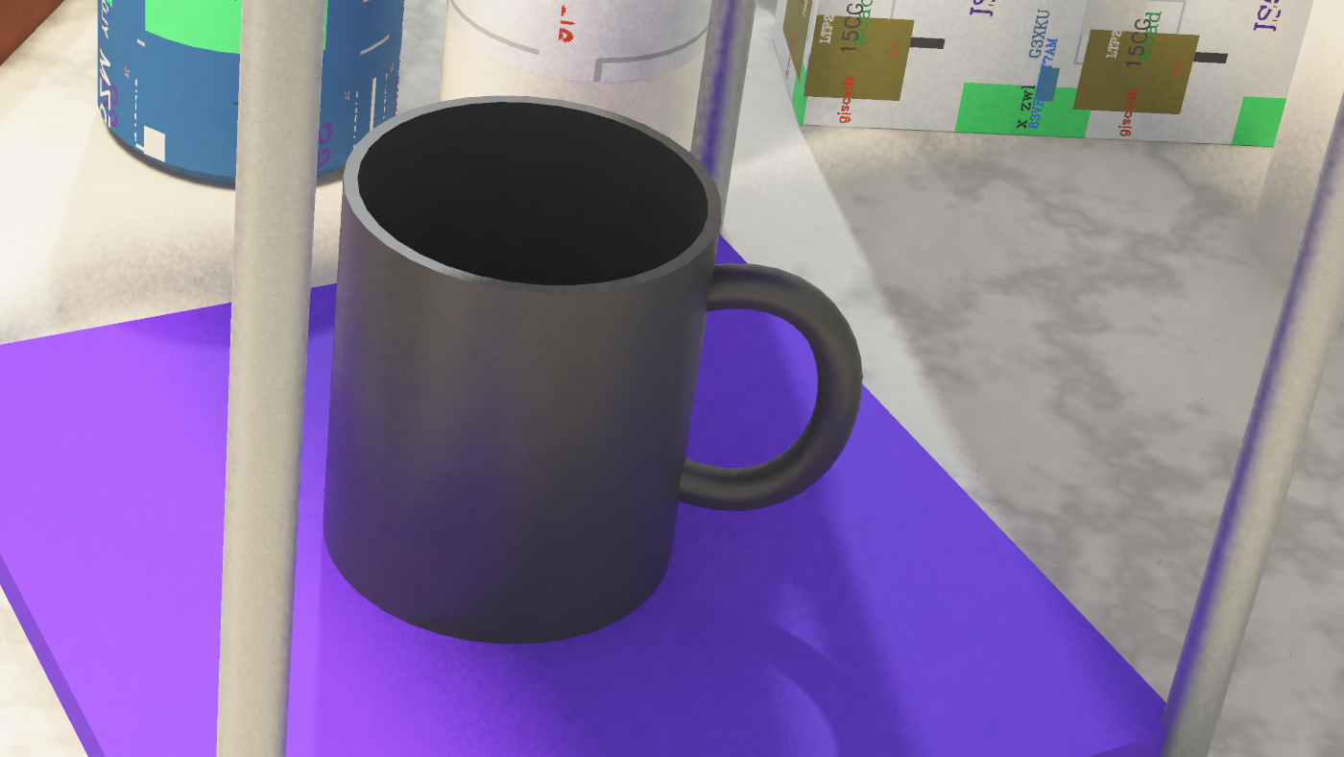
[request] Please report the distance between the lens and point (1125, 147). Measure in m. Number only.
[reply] 0.858
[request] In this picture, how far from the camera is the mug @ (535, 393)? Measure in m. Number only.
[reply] 0.576
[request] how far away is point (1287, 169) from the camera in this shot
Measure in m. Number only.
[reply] 0.790
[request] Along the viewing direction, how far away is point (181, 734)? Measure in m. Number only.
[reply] 0.579
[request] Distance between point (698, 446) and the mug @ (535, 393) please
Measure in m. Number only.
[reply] 0.115
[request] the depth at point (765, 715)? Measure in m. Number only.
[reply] 0.605
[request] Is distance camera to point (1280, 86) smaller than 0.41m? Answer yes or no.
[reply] No.
